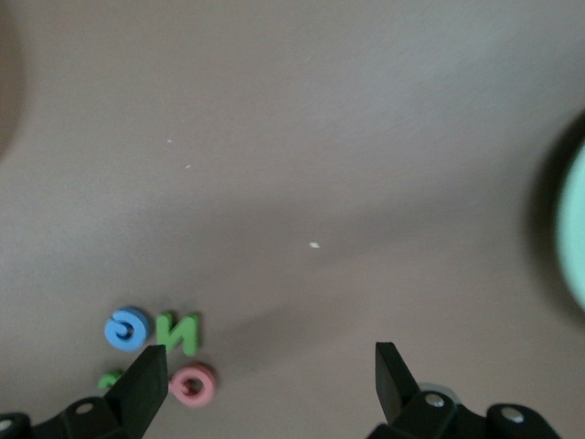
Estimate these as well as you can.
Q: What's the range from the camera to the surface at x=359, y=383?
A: Around 27.9 centimeters.
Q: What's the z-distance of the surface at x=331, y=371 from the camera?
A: Maybe 27.7 centimeters.
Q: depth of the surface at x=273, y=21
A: I'd estimate 23.9 centimeters.
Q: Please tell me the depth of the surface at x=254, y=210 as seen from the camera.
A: Estimated at 25.8 centimeters.
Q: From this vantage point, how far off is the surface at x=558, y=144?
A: The surface at x=558, y=144 sits about 24.8 centimeters away.
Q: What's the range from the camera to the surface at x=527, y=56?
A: The surface at x=527, y=56 sits about 24.0 centimeters away.
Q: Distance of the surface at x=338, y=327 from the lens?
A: Close to 27.1 centimeters.
